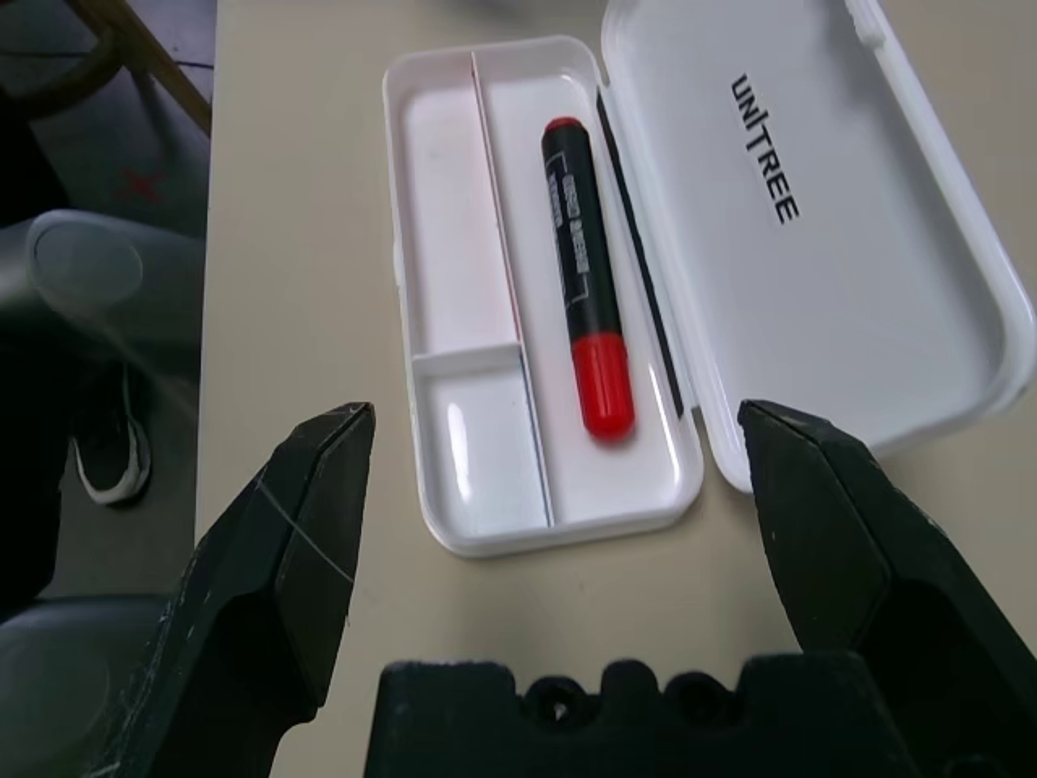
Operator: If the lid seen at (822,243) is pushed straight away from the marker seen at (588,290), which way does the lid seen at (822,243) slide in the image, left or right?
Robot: Right.
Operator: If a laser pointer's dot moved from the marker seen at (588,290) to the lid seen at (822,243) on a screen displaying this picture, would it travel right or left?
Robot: Right.
